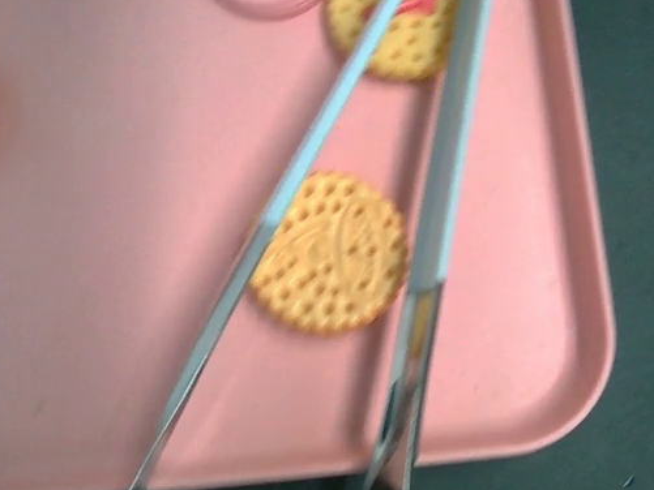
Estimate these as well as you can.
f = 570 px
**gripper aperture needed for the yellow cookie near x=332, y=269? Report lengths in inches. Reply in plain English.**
roughly 1.5 inches

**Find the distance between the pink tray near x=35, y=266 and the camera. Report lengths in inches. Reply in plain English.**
Close to 6.6 inches.

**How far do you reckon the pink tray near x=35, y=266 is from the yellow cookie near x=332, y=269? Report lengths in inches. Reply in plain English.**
Straight line: 3.5 inches.

